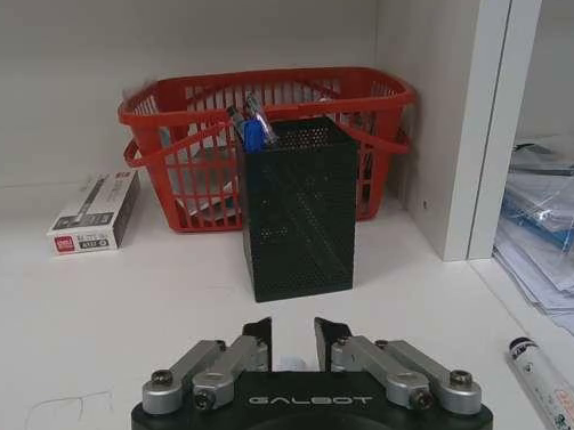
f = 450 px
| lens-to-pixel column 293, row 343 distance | 27.7cm. |
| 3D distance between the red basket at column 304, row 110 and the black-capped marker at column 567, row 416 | 25.0cm. |
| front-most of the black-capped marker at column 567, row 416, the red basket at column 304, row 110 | The black-capped marker. |
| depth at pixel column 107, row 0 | 46.3cm. |
